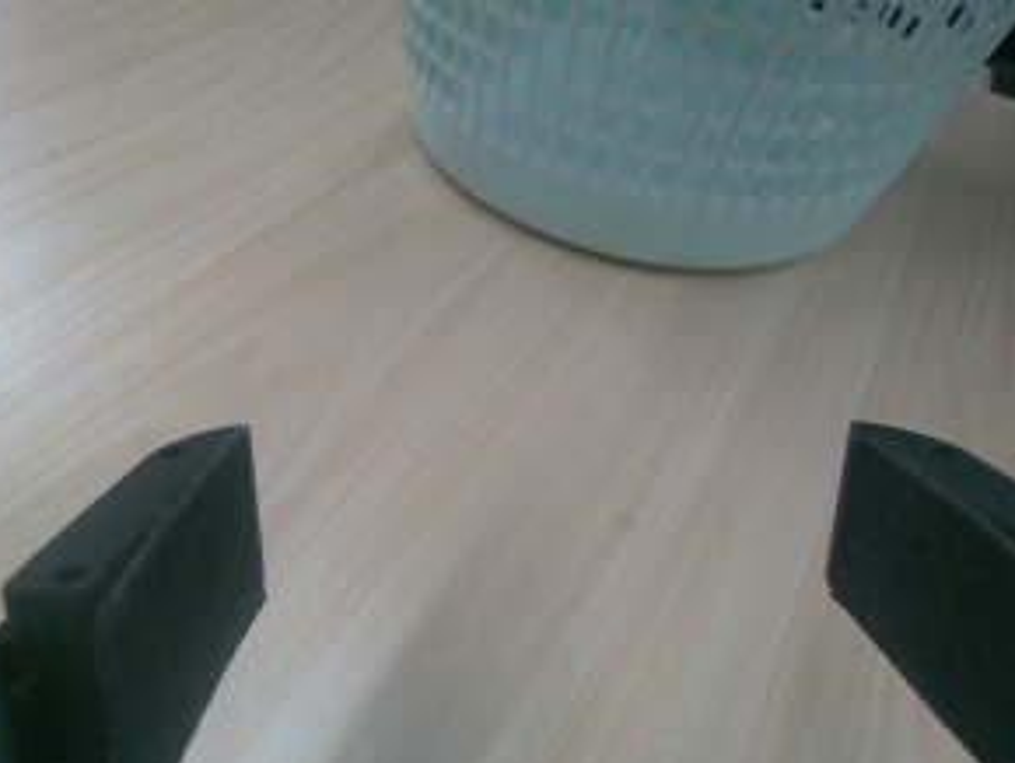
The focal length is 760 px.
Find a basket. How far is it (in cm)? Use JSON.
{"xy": [694, 134], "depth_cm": 20.8}
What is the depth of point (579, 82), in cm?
20.5
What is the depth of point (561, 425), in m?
0.207
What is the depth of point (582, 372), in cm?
22.1
